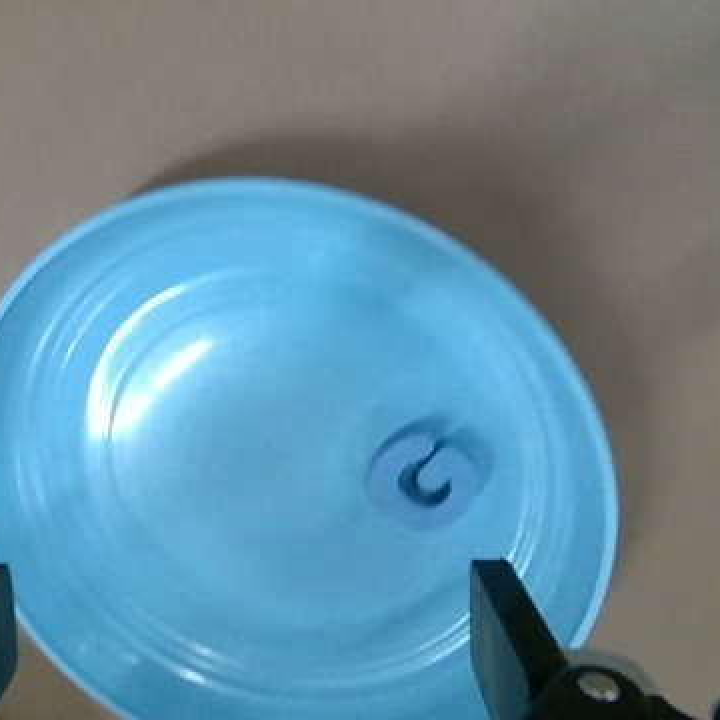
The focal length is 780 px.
Would the left arm have the shorter reach to the blue plate at x=215, y=411, if arms stood at the photo's left and right edges?
(1) no
(2) yes
2
Swinging the camera right or left would put the blue plate at x=215, y=411 farther from the centre of view. Which is it?
(1) right
(2) left
1
